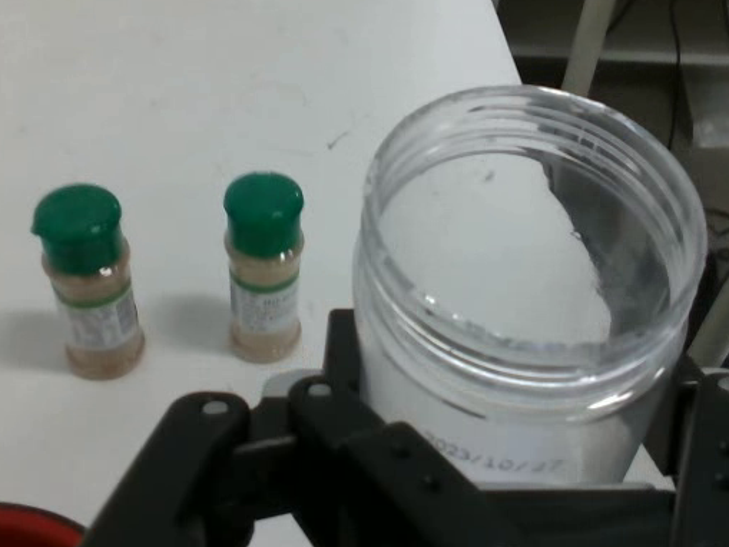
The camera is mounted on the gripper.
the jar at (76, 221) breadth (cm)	3.3
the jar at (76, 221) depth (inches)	14.4
